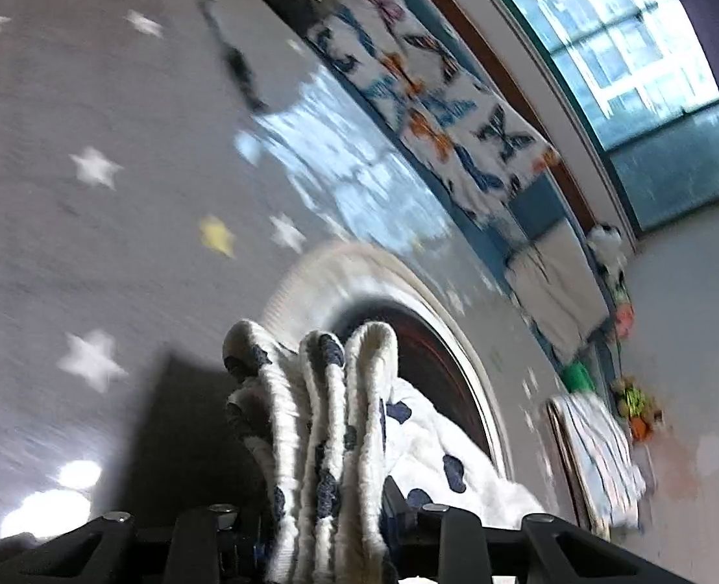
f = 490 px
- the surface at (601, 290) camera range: 2170 millimeters
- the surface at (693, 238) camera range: 2557 millimeters
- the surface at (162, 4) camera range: 311 millimeters
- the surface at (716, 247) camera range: 2378 millimeters
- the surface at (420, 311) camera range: 413 millimeters
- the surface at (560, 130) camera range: 2398 millimeters
